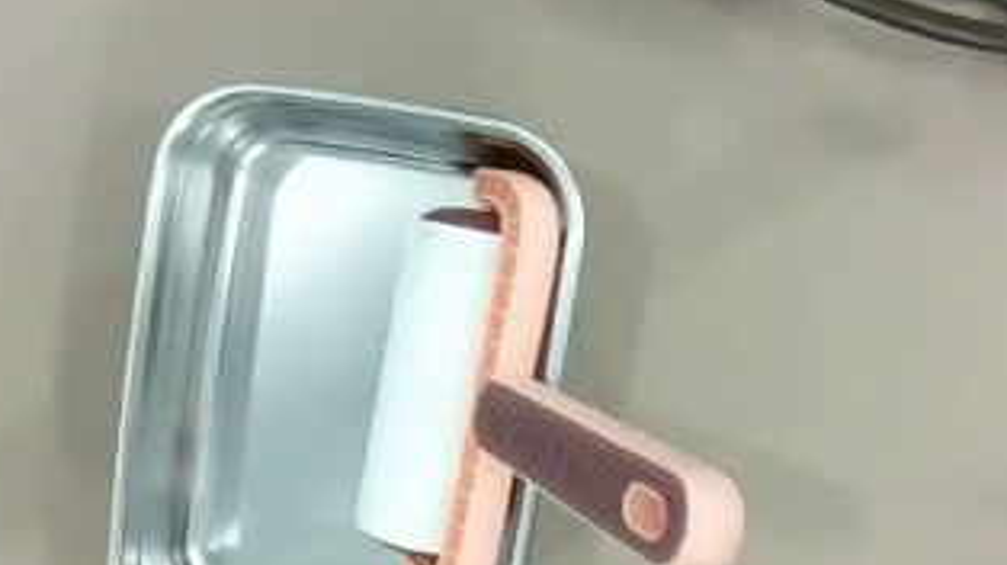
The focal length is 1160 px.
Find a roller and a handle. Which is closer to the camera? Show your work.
Roller: pixel (469, 422), depth: about 34.2 cm
Handle: pixel (649, 495), depth: about 24.6 cm
Depths: 24.6 < 34.2
Answer: handle
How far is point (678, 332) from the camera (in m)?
0.389
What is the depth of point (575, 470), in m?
0.275
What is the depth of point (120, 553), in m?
0.345
